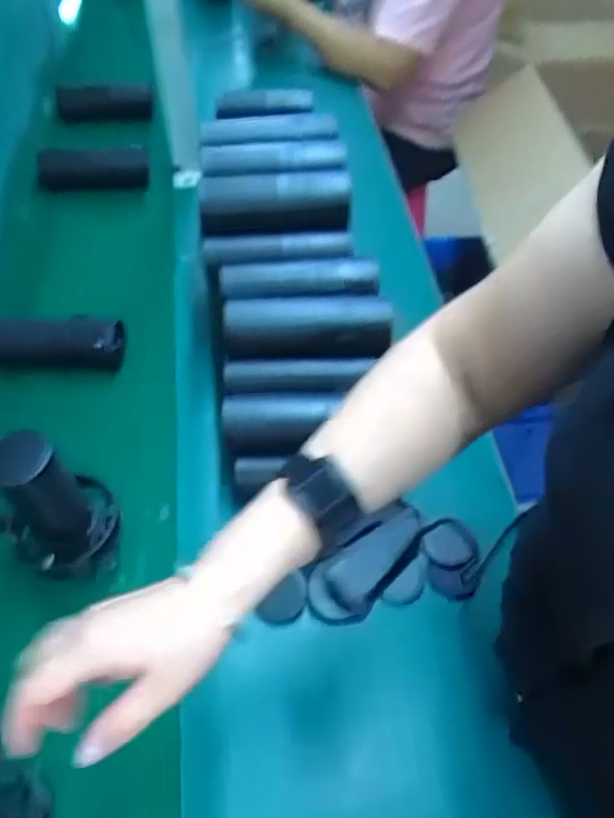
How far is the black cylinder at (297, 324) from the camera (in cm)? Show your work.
Edges: (222, 327), (391, 327)
Actual size ≈ 16.9 cm
Apparent size = 391 − 222 = 169 px
Focal length ≈ 650 px
Depth = focal length × actual size ÷ apparent size = 650 × 16.9 ÷ 169 = 65.0 cm
